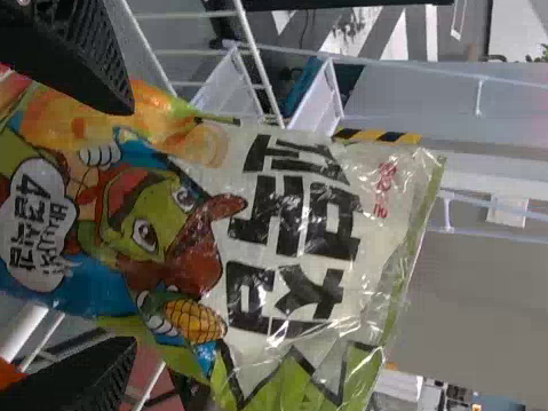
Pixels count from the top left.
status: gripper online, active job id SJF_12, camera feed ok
1. Estimate the distance between the camera and the green bag at pixel (x=319, y=215). (Unit: millimeters)
192 millimeters
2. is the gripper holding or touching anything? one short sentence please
it's holding a colorful snack bag with a cartoon character on it.
3. If I'm looking through this camera, how far away is the surface at (x=334, y=384) in millimeters?
174 millimeters
4. What distance separates the surface at (x=222, y=313) from the camera in millimeters?
177 millimeters
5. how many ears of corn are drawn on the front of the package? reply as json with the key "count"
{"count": 1}
6. Tell me how far into the scene the surface at (x=546, y=123) sits, measured from the camera. (Unit: millimeters)
1605 millimeters
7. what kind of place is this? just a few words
indoors, with white metal racks or rails
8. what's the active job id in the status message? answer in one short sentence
the active job id is SJF_12.
